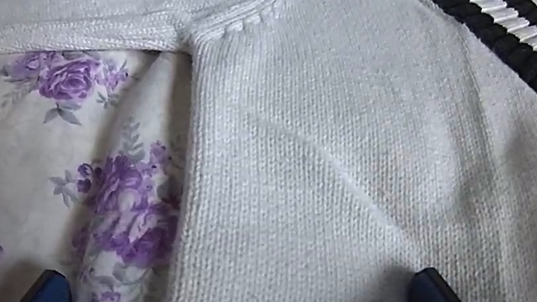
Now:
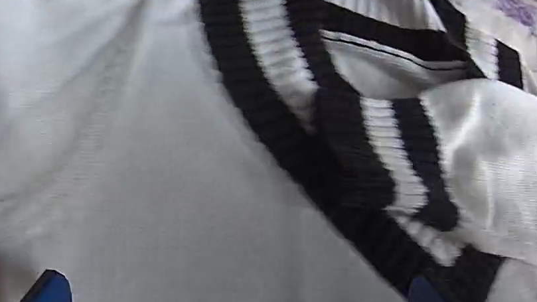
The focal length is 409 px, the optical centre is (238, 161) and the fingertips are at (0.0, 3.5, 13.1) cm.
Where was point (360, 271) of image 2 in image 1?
[529, 94]
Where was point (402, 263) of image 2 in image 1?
out of view
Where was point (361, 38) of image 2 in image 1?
out of view
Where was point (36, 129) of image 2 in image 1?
out of view
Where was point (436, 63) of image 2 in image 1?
out of view
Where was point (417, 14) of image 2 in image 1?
out of view
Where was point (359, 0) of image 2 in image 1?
out of view
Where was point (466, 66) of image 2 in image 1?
out of view
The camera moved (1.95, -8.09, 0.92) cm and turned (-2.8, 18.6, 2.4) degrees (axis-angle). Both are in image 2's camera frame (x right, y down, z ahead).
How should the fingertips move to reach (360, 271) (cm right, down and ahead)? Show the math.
Same point in image 1: (529, 94)
Lens distortion: too large to triangulate
Depth ≈ 15.1 cm
Right of the camera ≈ 4.8 cm
Down from the camera ≈ 4.3 cm
Offset = (right, down, depth) - fingertips = (4.8, 4.3, 15.1) - (0.0, 3.5, 13.1) = (4.8, 0.8, 2.0) cm
Between the fingers? no
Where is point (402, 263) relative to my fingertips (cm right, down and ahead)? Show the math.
Same point in image 1: out of view, so can't triangulate
Depth ≈ 15.6 cm
Right of the camera ≈ 6.8 cm
Down from the camera ≈ 4.2 cm
Offset = (right, down, depth) - fingertips = (6.8, 4.2, 15.6) - (0.0, 3.5, 13.1) = (6.8, 0.7, 2.5) cm
Between the fingers? no
